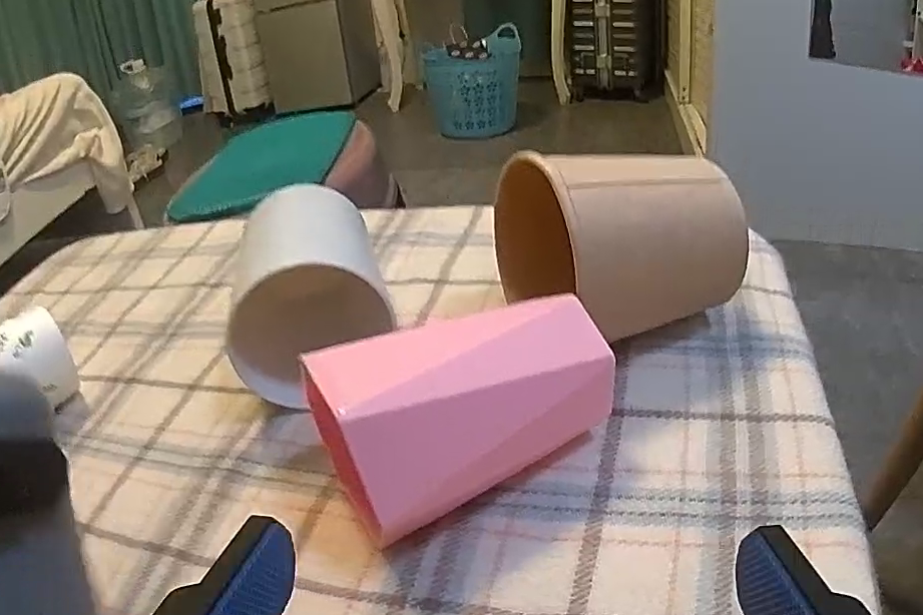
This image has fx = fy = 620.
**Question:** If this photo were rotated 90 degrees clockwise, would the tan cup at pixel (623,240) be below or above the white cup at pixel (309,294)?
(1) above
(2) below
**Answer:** 2

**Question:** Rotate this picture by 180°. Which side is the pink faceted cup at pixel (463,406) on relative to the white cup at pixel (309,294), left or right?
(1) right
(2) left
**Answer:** 2

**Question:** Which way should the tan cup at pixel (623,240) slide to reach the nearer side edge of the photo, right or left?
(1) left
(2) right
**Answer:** 2

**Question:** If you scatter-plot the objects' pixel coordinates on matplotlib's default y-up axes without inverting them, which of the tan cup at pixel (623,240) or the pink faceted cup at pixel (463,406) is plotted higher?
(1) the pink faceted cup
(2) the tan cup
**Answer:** 1

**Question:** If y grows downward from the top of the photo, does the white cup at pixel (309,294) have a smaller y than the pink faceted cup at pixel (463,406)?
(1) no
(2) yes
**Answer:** 2

